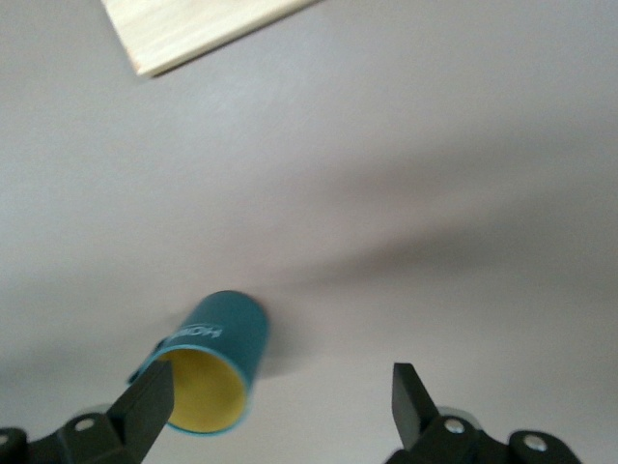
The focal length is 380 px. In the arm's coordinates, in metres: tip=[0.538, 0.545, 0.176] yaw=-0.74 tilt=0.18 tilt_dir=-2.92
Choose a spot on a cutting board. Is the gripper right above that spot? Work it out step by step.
Cutting board: pixel (161, 33)
Going straight down, the gripper lands at: (317, 251)
Offset right in the picture ≈ -0.113 m
Offset up in the picture ≈ 0.173 m
Picture right, in the arm's axes = (cos(yaw), sin(yaw)) = (cos(-0.74), sin(-0.74)) = (0.738, -0.674)
Picture up, in the arm's axes = (-sin(yaw), cos(yaw)) = (0.674, 0.738)
Move = offset right × picture right + offset up × picture up = -0.113 × (0.738, -0.674) + 0.173 × (0.674, 0.738) = (0.033, 0.204) m
New position = tip + move = (0.538, 0.545) + (0.033, 0.204) = (0.571, 0.749) m
Length of the move = √(0.033² + 0.204²) = 0.207 m
Lined up (within 0.02 m)? 0.207 ≥ 0.02, so no
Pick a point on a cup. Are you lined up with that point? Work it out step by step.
Cup: pixel (215, 350)
Going straight down, the gripper lands at: (317, 251)
Offset right in the picture ≈ -0.060 m
Offset up in the picture ≈ -0.040 m
Picture right, in the arm's axes = (cos(yaw), sin(yaw)) = (cos(-0.74), sin(-0.74)) = (0.738, -0.674)
Picture up, in the arm's axes = (-sin(yaw), cos(yaw)) = (0.674, 0.738)
Move = offset right × picture right + offset up × picture up = -0.060 × (0.738, -0.674) + (-0.040) × (0.674, 0.738) = (-0.071, 0.011) m
New position = tip + move = (0.538, 0.545) + (-0.071, 0.011) = (0.467, 0.556) m
Length of the move = √((-0.071)² + 0.011²) = 0.072 m
Lined up (within 0.02 m)? 0.072 ≥ 0.02, so no
